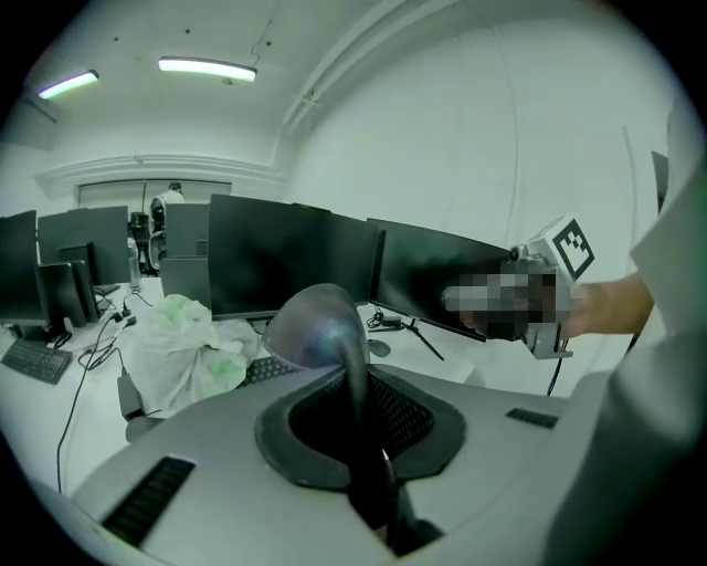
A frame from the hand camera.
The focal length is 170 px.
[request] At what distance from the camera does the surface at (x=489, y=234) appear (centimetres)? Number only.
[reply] 57
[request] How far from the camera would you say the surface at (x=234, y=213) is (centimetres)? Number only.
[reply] 34
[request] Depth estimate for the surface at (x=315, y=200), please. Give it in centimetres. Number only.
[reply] 183
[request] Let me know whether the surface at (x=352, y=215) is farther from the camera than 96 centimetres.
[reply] Yes
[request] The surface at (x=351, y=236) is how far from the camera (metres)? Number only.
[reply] 0.56
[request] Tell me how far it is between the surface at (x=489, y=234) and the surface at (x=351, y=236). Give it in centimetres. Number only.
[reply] 57
